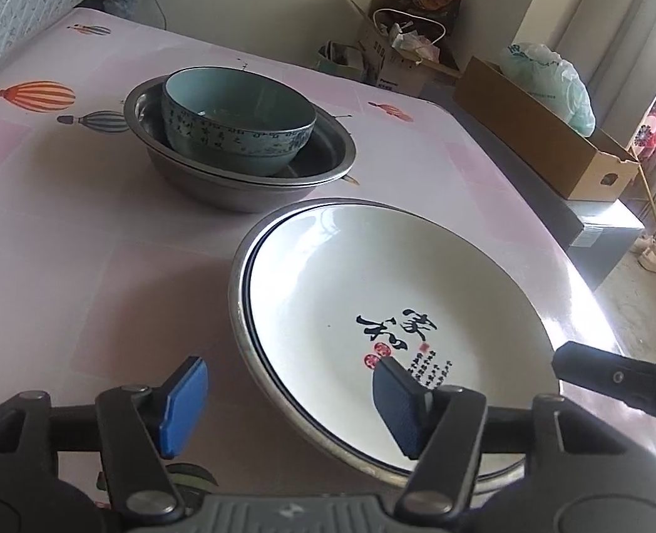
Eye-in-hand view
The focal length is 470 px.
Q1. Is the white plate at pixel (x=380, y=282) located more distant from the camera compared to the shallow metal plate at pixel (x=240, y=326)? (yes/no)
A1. Yes.

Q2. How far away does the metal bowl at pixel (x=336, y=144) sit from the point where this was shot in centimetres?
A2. About 34.4cm.

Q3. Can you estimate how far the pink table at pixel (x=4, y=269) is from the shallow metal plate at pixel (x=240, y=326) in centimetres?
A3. About 13.8cm.

